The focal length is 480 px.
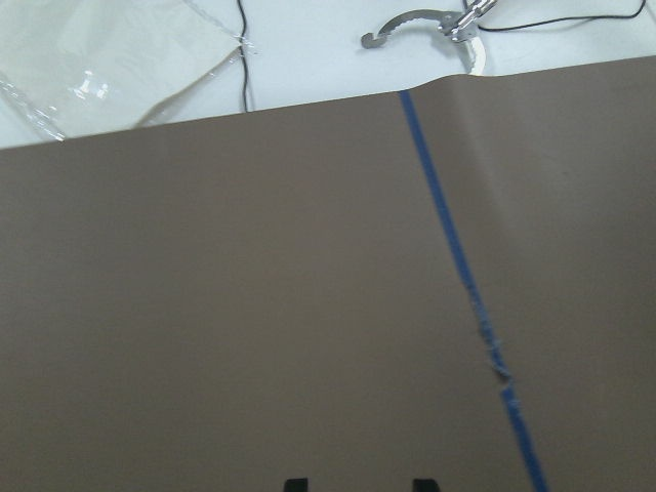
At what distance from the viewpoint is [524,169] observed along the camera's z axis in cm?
42.8

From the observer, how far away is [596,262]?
0.396 meters

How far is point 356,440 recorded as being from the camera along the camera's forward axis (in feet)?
1.197

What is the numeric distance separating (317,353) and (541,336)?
18.0 centimetres

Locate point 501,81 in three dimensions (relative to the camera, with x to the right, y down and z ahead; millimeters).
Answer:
(167, -162, 460)

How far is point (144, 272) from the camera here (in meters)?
0.422

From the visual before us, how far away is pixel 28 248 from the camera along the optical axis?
437 mm

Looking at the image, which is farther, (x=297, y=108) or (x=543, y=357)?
(x=297, y=108)

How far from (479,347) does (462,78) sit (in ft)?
0.853

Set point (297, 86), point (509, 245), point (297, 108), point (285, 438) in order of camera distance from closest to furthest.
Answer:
point (285, 438)
point (509, 245)
point (297, 108)
point (297, 86)

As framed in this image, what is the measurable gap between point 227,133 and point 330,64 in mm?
221

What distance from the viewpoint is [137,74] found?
1.828 ft

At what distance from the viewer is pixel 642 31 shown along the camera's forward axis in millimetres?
584

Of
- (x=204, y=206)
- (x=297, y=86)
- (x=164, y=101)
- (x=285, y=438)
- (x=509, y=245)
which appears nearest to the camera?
(x=285, y=438)

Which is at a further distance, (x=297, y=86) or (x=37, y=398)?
(x=297, y=86)

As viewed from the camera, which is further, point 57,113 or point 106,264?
point 57,113

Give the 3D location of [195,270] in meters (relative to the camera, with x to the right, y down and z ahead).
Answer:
(-0.117, 0.019, 0.419)

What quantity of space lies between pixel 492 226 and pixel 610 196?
0.106 meters

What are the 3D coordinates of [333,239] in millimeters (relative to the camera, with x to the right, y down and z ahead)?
(4, -8, 420)

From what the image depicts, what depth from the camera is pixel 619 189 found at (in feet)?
1.364

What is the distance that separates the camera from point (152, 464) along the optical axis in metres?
0.369

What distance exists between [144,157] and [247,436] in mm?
276

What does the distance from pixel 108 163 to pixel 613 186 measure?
466mm
